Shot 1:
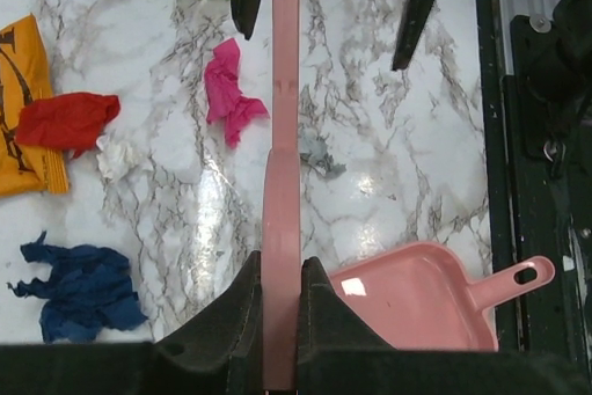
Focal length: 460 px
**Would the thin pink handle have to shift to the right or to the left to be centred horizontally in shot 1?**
left

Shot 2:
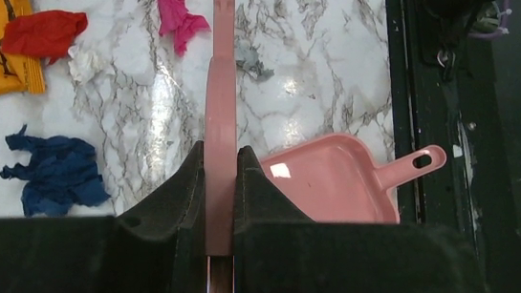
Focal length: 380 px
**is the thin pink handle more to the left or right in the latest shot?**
right

